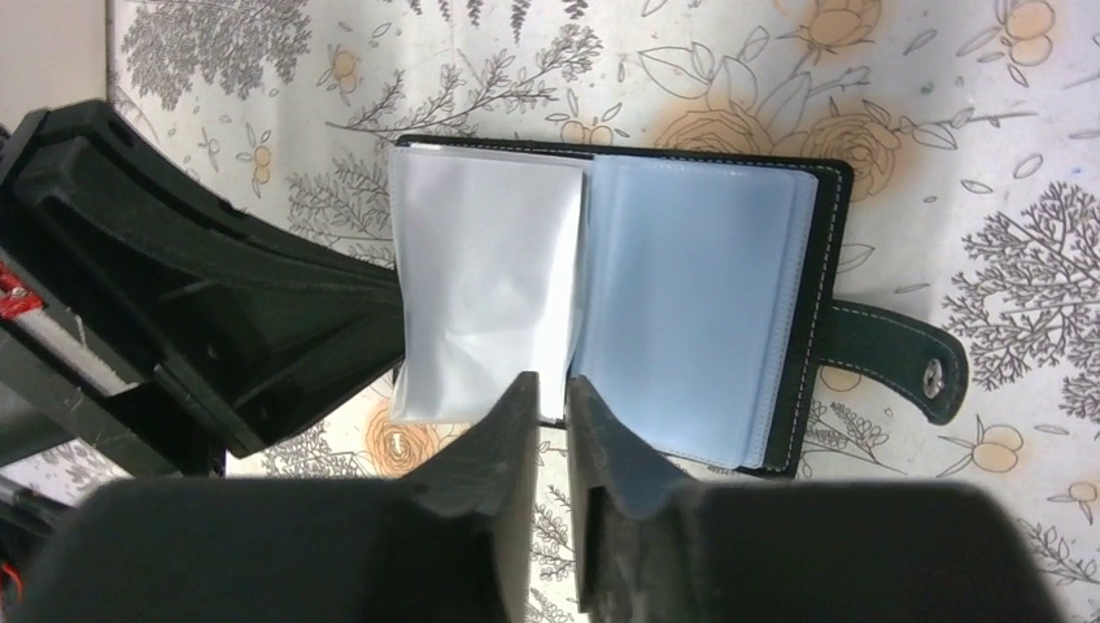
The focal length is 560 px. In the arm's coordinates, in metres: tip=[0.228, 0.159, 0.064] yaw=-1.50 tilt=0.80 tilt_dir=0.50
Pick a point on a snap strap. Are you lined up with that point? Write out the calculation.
Snap strap: at (896, 365)
Spot straight below the gripper: (619, 343)
Gap right in the picture: about 0.086 m
Gap up in the picture: about 0.002 m
Picture right, in the arm's axes = (cos(yaw), sin(yaw)) = (cos(-1.50), sin(-1.50)) = (0.071, -0.997)
Picture up, in the arm's axes = (-sin(yaw), cos(yaw)) = (0.997, 0.071)
Move = gap right * picture right + gap up * picture up = 0.086 * (0.071, -0.997) + 0.002 * (0.997, 0.071) = (0.008, -0.086) m
Goal = tip + move = (0.228, 0.159) + (0.008, -0.086) = (0.236, 0.073) m
Length of the move = sqrt(0.008^2 + (-0.086)^2) = 0.086 m
Lined up (within 0.02 m)? 0.086 >= 0.02, so no
